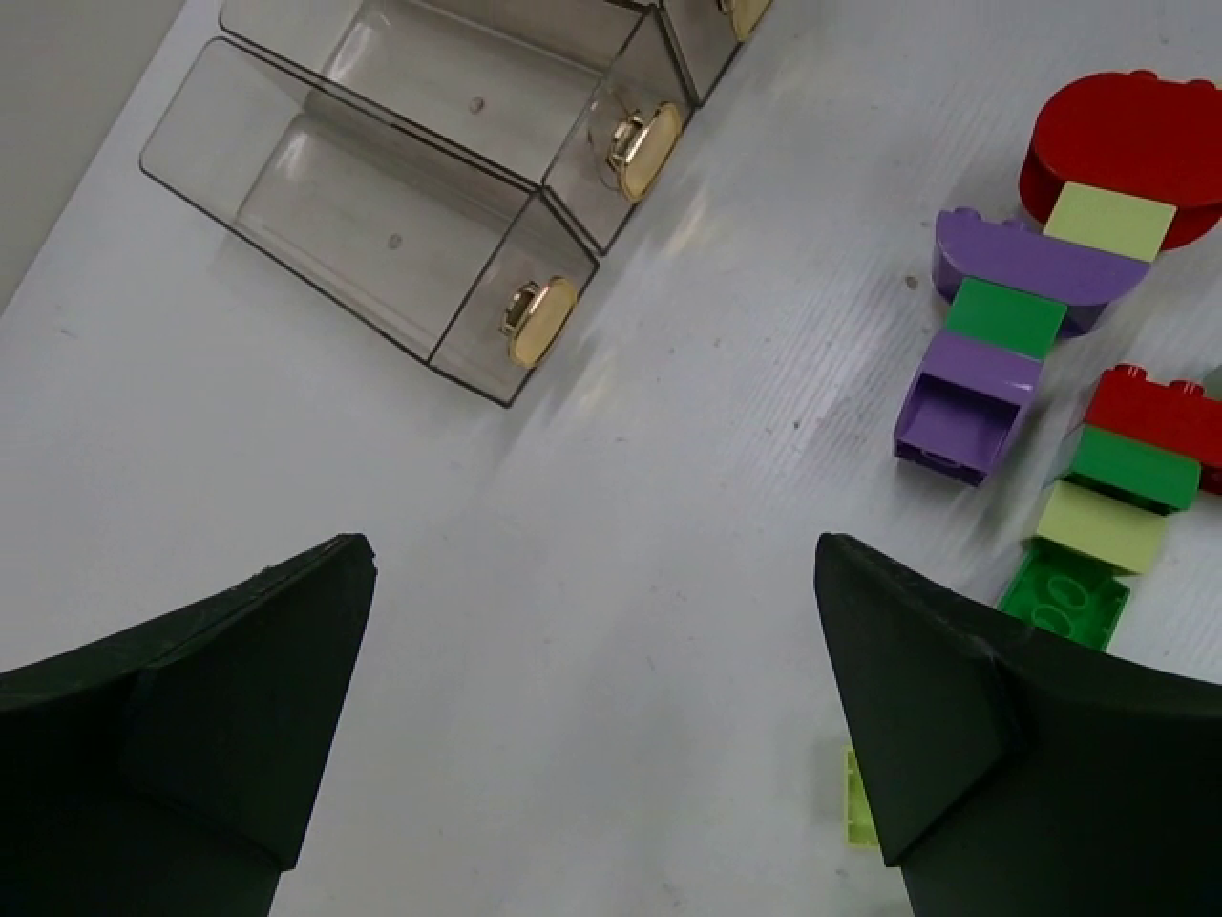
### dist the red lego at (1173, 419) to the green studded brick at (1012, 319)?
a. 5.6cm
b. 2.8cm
a

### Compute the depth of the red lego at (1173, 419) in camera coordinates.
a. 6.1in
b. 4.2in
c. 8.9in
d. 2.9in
c

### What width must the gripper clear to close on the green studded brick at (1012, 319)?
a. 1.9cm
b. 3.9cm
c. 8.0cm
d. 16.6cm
a

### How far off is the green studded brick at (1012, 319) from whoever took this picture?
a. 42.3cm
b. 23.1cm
b

